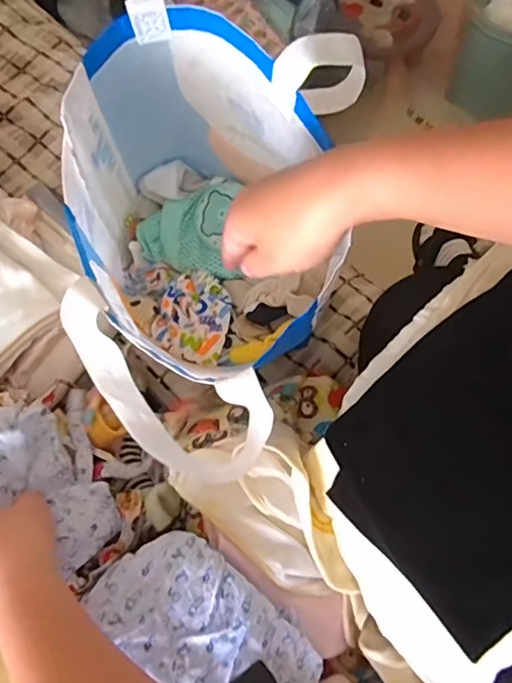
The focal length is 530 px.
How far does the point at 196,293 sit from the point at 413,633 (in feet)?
1.13

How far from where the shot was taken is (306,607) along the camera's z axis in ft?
1.38

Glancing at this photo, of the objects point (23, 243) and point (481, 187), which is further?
point (23, 243)

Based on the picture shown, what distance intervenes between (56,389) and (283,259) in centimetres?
31.1

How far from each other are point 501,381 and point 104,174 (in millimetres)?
352

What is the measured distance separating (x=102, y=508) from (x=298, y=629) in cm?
18.3

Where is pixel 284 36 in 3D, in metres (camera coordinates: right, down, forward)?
(0.061, -0.655, 1.141)

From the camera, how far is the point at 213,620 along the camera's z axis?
38.3 centimetres

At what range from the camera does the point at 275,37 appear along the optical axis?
3.654ft

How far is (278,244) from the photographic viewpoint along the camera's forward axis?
0.30 metres

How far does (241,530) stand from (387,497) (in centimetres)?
12.3

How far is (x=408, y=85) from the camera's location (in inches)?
51.93

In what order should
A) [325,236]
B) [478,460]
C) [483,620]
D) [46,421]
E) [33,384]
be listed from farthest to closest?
[33,384] > [46,421] > [478,460] > [483,620] > [325,236]

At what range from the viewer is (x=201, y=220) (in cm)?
53.9

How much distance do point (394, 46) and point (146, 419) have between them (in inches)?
47.13

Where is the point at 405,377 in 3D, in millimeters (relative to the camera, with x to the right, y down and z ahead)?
(111, 27, 389)

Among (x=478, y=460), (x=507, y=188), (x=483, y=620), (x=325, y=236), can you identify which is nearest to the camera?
(x=507, y=188)

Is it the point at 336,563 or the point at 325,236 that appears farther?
the point at 336,563

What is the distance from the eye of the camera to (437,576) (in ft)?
1.14

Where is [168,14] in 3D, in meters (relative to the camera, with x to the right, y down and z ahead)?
(-0.057, -0.215, 0.352)

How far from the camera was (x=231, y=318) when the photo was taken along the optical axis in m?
0.52

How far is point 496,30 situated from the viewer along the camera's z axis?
1.12m

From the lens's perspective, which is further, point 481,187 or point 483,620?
point 483,620
